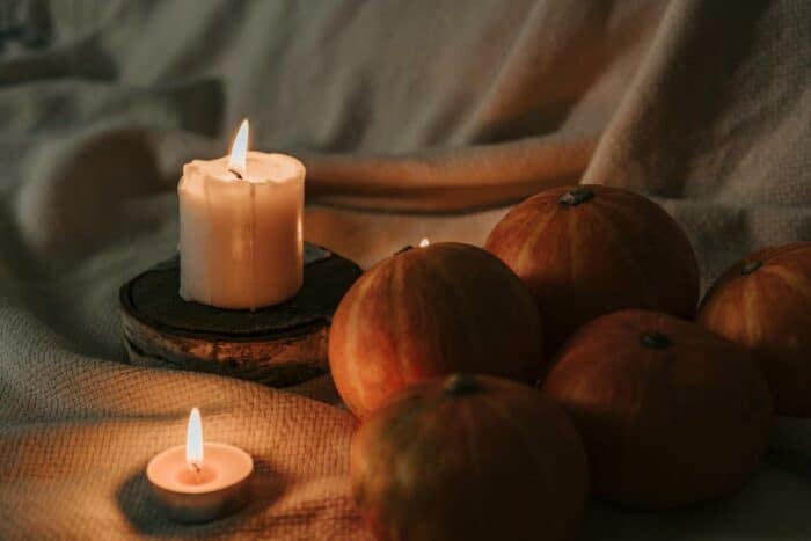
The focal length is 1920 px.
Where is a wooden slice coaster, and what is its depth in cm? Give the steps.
Position in the image: (235, 331)
Opposite edges: (124, 331), (330, 320)
Apparent size = √((330 - 124)² + (331 - 320)²) = 206 px
True size ≈ 9.0 cm
Depth = focal length × true size / apparent size = 1920 × 9.0 / 206 = 83.9 cm
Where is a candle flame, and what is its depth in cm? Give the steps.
Position in the image: (194, 440)
Opposite edges: (194, 467), (195, 408)
Apparent size = √((195 - 194)² + (467 - 408)²) = 59 px
True size ≈ 2.3 cm
Depth = focal length × true size / apparent size = 1920 × 2.3 / 59 = 74.8 cm
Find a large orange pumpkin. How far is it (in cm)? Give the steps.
Position in the image: (662, 408)
Opposite edges: (562, 350), (757, 463)
Apparent size = √((757 - 562)² + (463 - 350)²) = 225 px
True size ≈ 8.5 cm
Depth = focal length × true size / apparent size = 1920 × 8.5 / 225 = 72.5 cm
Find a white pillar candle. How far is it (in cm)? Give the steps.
Position in the image: (242, 227)
Opposite edges: (235, 308), (247, 121)
Apparent size = √((247 - 235)² + (308 - 121)²) = 187 px
True size ≈ 8.3 cm
Depth = focal length × true size / apparent size = 1920 × 8.3 / 187 = 85.2 cm
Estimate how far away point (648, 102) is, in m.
0.951
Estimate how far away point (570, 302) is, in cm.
79.4
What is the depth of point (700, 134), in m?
0.958
